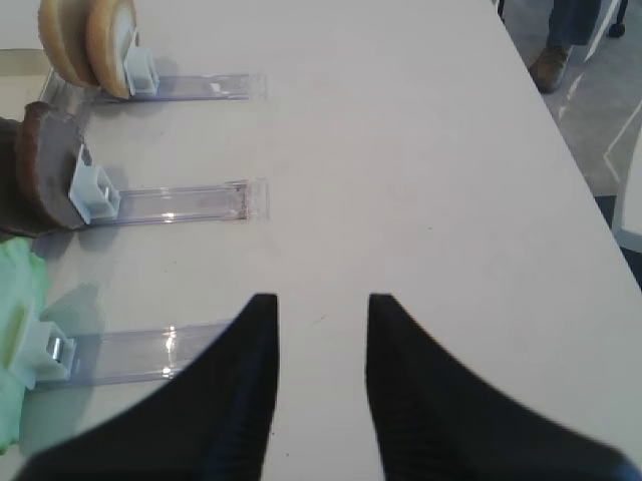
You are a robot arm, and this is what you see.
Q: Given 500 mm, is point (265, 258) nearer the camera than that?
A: yes
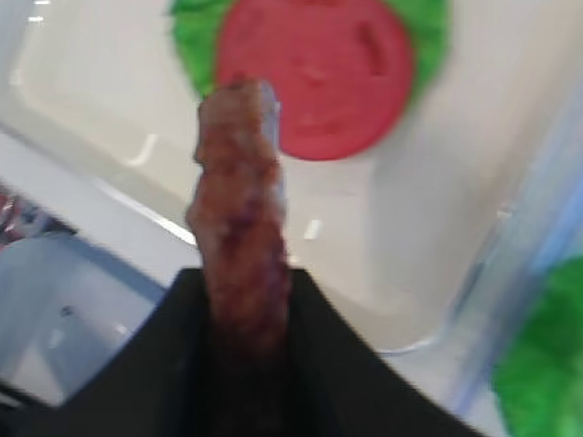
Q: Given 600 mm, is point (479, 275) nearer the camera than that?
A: yes
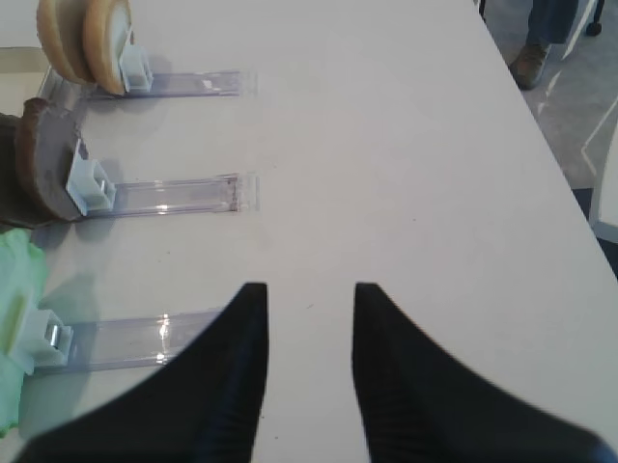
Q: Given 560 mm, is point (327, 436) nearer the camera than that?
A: yes
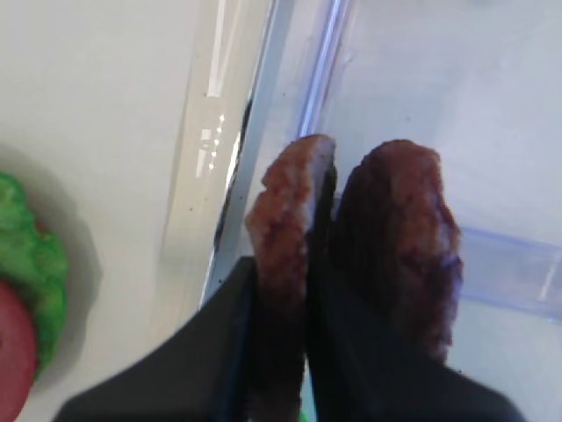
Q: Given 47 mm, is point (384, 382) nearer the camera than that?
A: no
